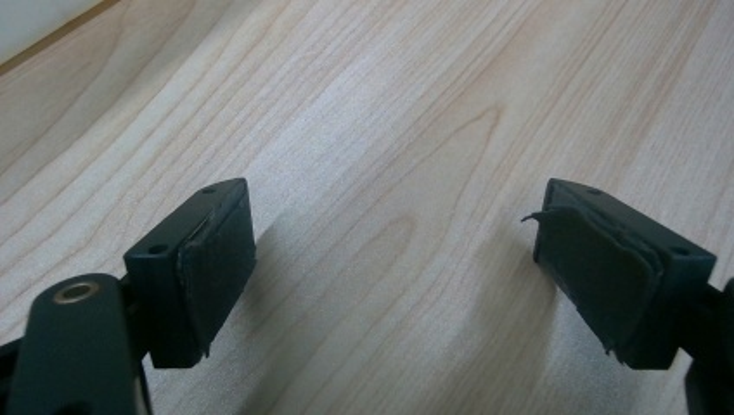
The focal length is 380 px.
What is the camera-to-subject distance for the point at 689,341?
6.1 centimetres

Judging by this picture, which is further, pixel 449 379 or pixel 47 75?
pixel 47 75

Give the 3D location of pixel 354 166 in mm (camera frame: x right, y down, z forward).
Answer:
(-4, -12, 113)

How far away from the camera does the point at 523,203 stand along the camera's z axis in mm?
108

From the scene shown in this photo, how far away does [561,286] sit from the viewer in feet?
0.28

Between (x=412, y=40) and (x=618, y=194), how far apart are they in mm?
83

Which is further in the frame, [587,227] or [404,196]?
[404,196]

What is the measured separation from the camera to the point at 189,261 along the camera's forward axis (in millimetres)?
64

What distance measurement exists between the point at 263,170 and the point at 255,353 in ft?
0.17

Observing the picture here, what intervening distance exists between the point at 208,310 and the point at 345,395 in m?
0.04

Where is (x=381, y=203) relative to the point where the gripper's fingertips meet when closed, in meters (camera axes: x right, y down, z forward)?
(-0.006, -0.003, -0.003)

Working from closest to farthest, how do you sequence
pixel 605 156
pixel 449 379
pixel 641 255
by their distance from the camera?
pixel 641 255
pixel 449 379
pixel 605 156

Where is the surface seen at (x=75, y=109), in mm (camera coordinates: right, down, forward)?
(-95, -32, 121)

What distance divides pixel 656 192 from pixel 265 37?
13.6cm

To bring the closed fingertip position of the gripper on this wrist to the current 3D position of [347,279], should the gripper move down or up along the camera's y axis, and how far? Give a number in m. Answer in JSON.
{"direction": "down", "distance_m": 0.017}

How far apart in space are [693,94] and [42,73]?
21.9 cm

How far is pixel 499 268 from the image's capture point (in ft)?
0.33

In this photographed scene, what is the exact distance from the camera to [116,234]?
105 millimetres

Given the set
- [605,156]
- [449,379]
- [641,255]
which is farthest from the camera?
[605,156]

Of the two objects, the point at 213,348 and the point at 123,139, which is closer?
the point at 213,348

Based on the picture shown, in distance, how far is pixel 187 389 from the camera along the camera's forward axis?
0.09 meters

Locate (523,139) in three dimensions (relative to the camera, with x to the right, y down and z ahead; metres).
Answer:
(0.049, -0.021, 0.117)

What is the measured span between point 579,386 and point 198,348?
0.09 meters

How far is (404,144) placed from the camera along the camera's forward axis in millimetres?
116

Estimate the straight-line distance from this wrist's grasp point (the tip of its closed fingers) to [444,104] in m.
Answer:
0.04

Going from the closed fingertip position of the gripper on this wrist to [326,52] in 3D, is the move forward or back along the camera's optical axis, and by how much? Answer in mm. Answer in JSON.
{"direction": "forward", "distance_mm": 19}

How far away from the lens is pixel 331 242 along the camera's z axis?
10.4 cm
